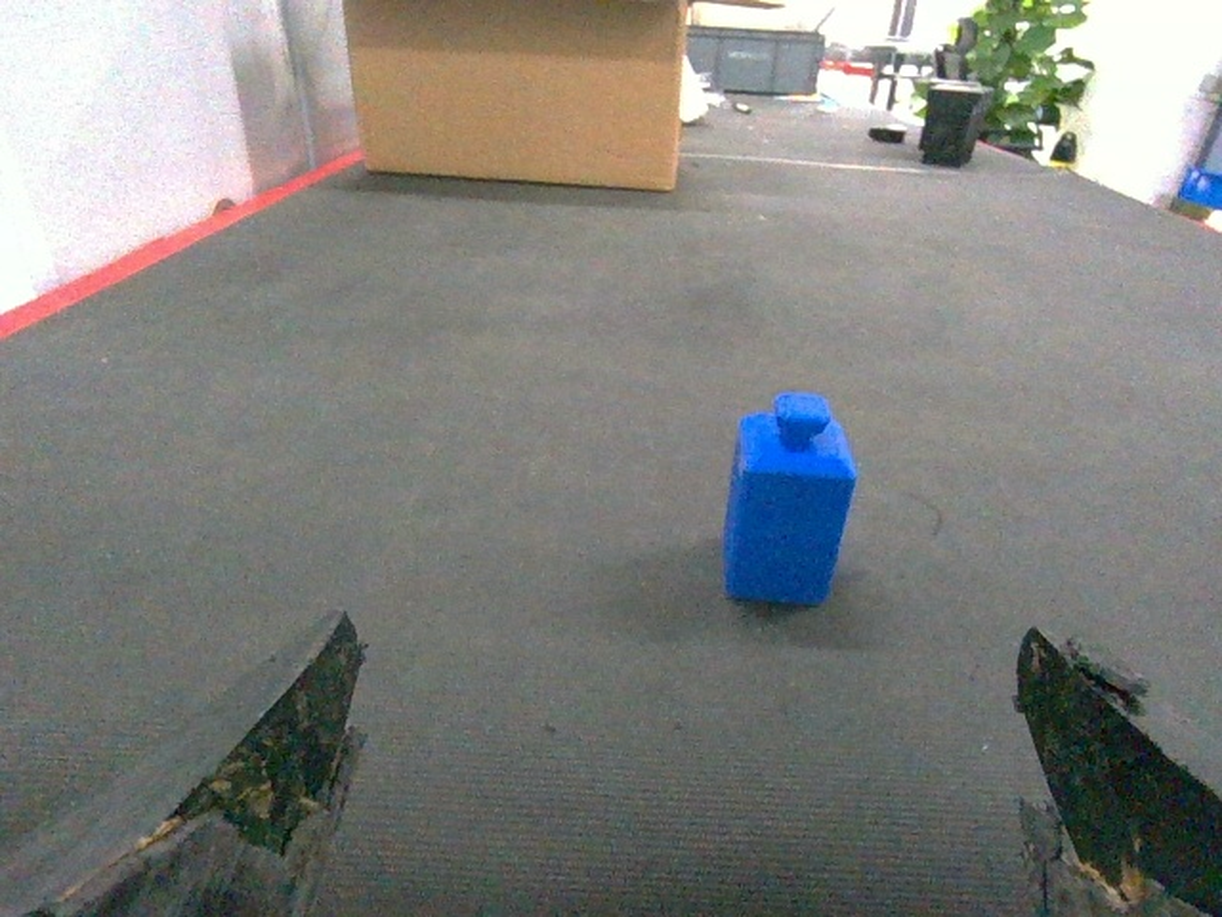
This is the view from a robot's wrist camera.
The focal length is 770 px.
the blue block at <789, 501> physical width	5.0 centimetres
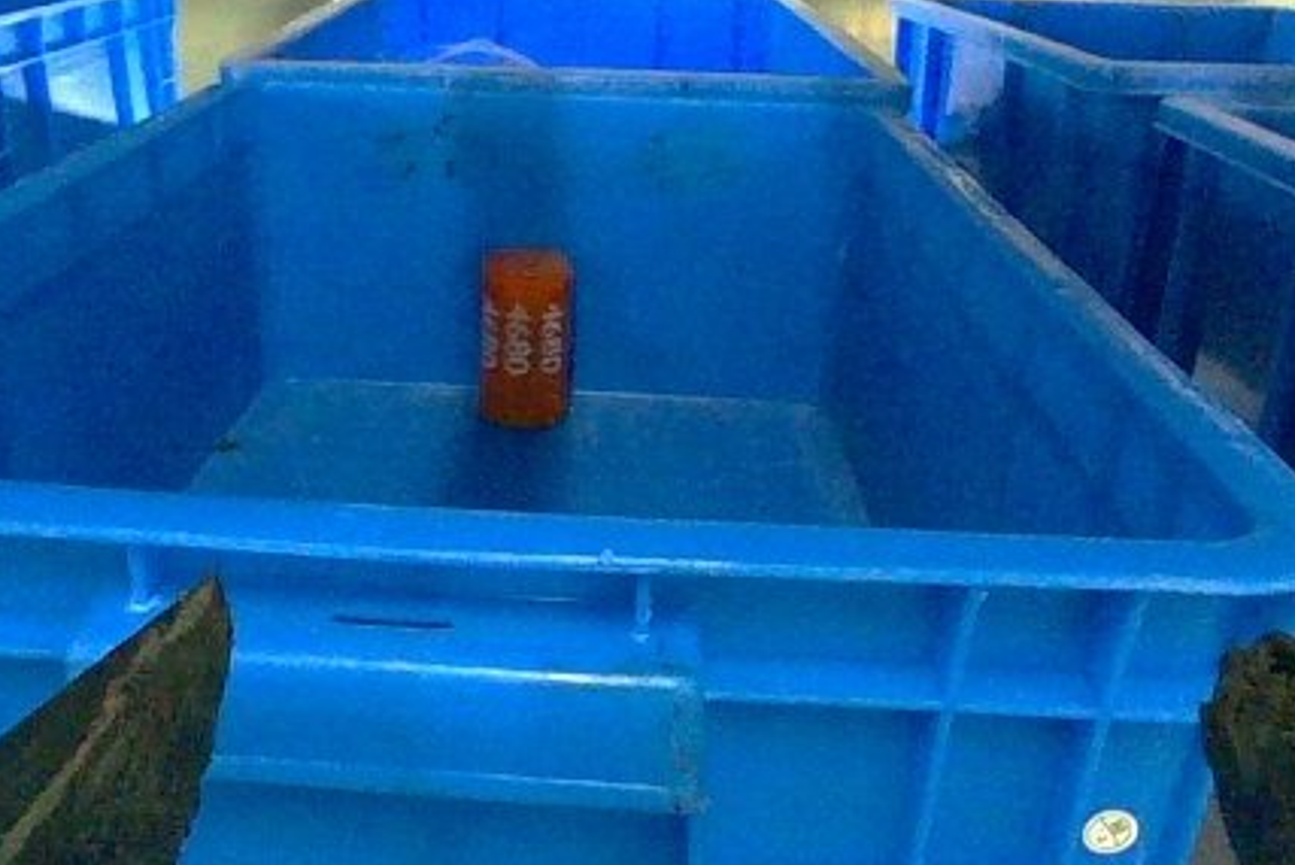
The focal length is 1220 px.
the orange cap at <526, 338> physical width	4.0 centimetres
